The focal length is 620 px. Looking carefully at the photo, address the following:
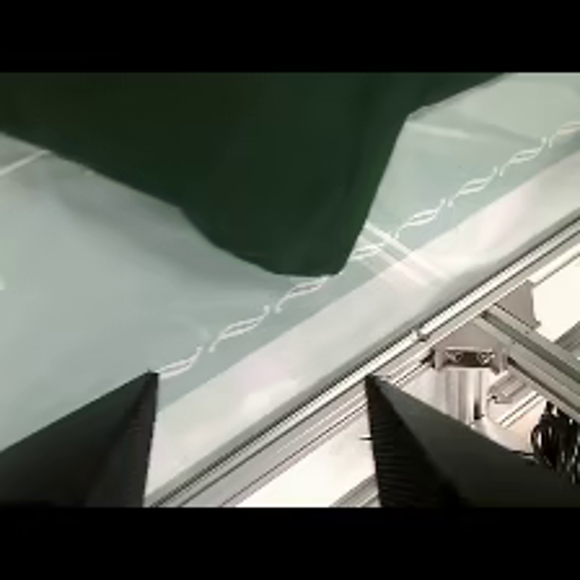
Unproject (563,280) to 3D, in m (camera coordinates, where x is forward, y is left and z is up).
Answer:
(0.417, -0.196, 0.013)

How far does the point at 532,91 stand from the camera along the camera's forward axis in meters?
0.30

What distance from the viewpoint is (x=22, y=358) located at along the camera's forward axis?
8.89 inches

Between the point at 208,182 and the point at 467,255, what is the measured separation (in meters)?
0.18

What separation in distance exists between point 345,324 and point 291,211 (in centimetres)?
8.8

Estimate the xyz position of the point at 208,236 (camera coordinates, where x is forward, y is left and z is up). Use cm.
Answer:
(24.1, 2.4, 2.4)

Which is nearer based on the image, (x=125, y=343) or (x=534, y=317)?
(x=125, y=343)

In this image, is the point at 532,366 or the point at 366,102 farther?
the point at 532,366

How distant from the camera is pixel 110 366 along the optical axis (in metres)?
0.25

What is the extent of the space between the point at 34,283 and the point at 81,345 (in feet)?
0.11

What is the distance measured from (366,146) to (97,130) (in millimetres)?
113

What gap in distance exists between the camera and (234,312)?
0.27m

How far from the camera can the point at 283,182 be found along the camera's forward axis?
242 mm

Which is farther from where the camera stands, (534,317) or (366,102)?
(534,317)

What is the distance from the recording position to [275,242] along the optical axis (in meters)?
0.26

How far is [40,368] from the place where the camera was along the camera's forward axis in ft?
0.76

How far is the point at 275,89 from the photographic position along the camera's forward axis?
0.22m

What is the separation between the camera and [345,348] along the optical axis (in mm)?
330

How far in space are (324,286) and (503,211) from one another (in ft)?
0.40

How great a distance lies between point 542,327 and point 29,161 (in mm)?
370

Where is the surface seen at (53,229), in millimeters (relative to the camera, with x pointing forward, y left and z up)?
(206, 72, 24)
